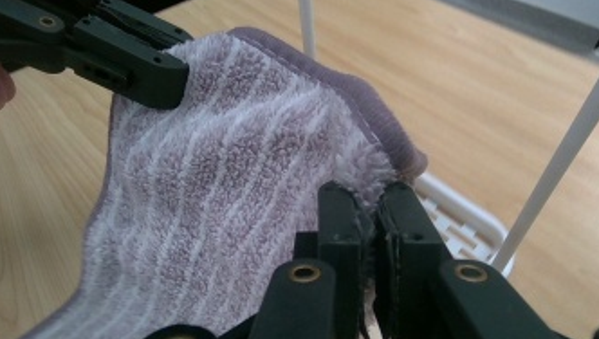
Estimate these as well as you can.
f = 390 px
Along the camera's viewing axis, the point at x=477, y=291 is 0.064 m out.
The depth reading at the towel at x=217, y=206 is 0.158 m.
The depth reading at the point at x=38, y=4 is 0.174 m.
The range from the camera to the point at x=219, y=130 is 0.153 m.
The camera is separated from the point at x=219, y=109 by 0.159 m.
